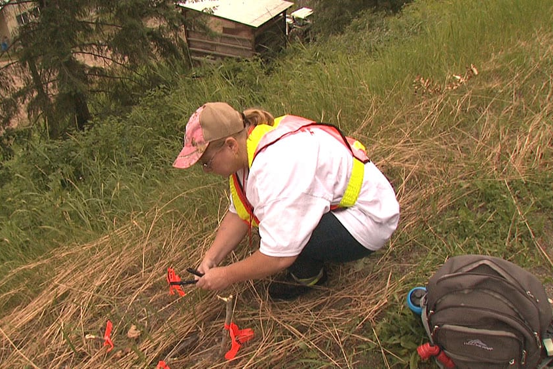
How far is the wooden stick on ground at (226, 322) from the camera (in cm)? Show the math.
Edges: (220, 295), (223, 356)
Real size: about 24.3 cm
Size in the image = sqrt((223 - 220)^2 + (356 - 295)^2) = 61 px
Focal length: about 430 px
Depth = focal length * real size / size in the image = 430 * 24.3 / 61 = 171.3 cm
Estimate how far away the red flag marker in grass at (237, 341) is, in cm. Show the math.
Edges: (233, 322), (233, 359)
Real size: about 14.8 cm
Size in the image = 359 - 322 = 37 px
Depth = focal length * real size / size in the image = 430 * 14.8 / 37 = 172.0 cm
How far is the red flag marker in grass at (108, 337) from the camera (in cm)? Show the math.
Edges: (107, 320), (109, 351)
Real size: about 13.2 cm
Size in the image = sqrt((109 - 107)^2 + (351 - 320)^2) = 31 px
Depth = focal length * real size / size in the image = 430 * 13.2 / 31 = 183.1 cm
